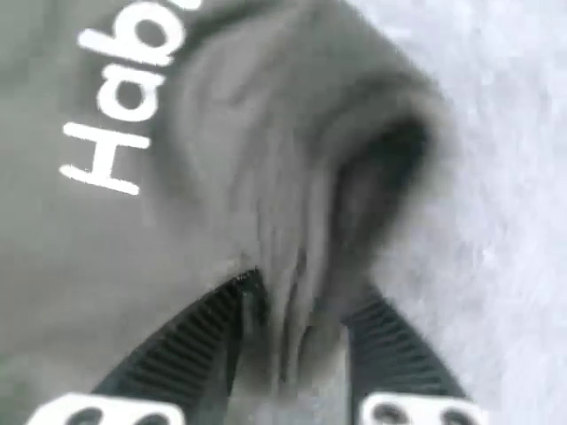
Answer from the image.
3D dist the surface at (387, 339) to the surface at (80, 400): 0.066 meters
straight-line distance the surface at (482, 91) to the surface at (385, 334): 0.114 meters
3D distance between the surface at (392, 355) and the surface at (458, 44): 0.123 meters
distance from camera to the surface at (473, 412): 0.075 meters
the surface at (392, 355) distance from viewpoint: 0.091 meters
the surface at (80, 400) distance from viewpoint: 0.072 meters
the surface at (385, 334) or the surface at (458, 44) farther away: the surface at (458, 44)
